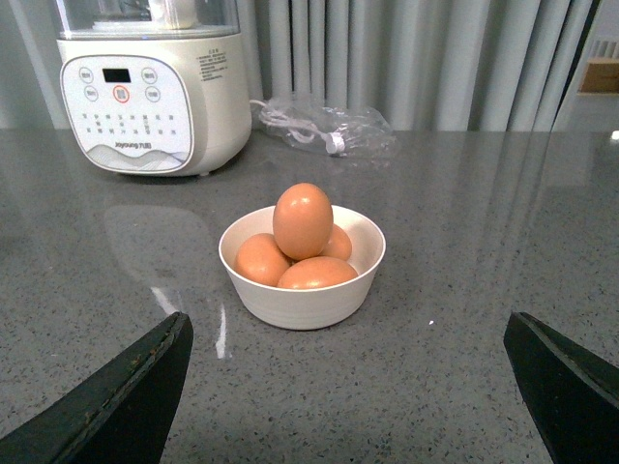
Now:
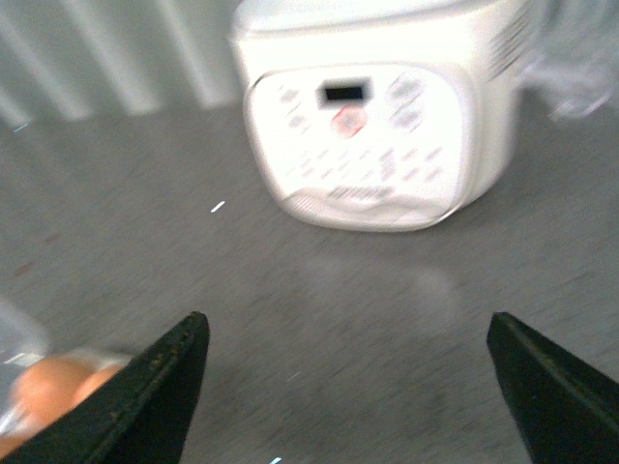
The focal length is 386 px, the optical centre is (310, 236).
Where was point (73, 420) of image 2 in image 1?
on the gripper
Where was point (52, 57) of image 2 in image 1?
out of view
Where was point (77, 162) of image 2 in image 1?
out of view
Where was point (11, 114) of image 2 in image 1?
out of view
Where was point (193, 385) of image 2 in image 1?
on the gripper
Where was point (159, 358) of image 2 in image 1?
on the gripper
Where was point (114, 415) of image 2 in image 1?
on the gripper
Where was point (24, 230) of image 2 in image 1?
out of view
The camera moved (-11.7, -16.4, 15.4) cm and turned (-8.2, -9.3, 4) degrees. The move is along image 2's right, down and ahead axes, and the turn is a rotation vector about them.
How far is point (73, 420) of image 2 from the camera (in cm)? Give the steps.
In image 1: it moves with the camera, so can't triangulate
Depth by eye ~ 6.4 cm
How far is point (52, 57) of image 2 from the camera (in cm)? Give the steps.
In image 1: out of view, so can't triangulate
Depth by eye ~ 60.3 cm
